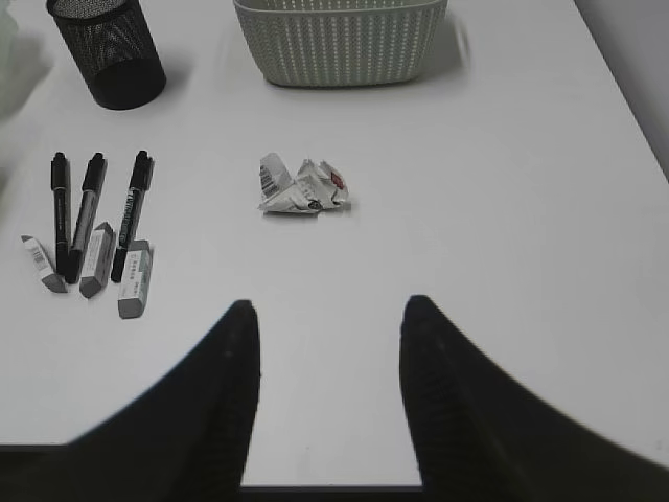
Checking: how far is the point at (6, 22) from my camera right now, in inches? 21.1 in, roughly.
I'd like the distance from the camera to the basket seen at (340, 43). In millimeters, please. That's 460 mm.
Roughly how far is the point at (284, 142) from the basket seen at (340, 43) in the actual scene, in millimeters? About 101 mm.
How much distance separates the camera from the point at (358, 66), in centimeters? Somewhere near 48.3 cm.
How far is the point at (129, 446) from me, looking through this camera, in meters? Its depth is about 0.065 m.
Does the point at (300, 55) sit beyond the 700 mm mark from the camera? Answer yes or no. no
